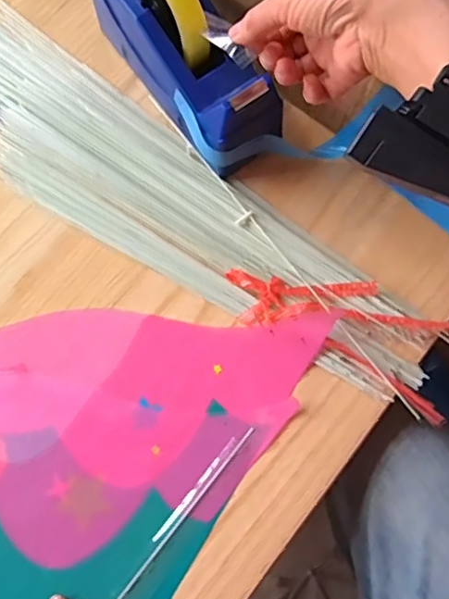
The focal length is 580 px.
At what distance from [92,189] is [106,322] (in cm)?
12.1

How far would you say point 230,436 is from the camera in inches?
18.48

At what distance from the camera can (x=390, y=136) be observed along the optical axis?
0.283 metres

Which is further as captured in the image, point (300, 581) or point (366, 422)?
point (300, 581)

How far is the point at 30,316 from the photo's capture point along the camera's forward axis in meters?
0.493

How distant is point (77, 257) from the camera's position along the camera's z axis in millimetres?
503

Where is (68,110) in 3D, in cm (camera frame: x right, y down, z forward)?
(-14.5, -17.7, 52.6)

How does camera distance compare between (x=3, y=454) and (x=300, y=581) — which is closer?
(x=3, y=454)

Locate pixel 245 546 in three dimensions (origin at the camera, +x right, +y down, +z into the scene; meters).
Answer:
(0.016, 0.185, 0.458)

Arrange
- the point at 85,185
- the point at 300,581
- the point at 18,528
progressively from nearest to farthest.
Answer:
1. the point at 18,528
2. the point at 85,185
3. the point at 300,581

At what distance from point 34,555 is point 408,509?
29.0 centimetres

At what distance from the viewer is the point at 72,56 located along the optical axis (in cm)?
53.9

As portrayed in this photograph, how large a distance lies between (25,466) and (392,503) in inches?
11.55

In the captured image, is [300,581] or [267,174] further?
[300,581]

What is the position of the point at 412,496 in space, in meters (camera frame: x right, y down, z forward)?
(0.148, 0.154, 0.476)

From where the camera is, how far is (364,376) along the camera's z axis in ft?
1.542

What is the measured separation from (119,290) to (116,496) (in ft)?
0.537

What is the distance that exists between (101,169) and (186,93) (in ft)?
0.358

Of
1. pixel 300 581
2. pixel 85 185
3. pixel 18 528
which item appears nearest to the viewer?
pixel 18 528

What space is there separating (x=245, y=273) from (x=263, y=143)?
11.4cm

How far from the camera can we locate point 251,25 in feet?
1.204

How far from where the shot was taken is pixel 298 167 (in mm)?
494

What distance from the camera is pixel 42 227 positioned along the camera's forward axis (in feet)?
1.675
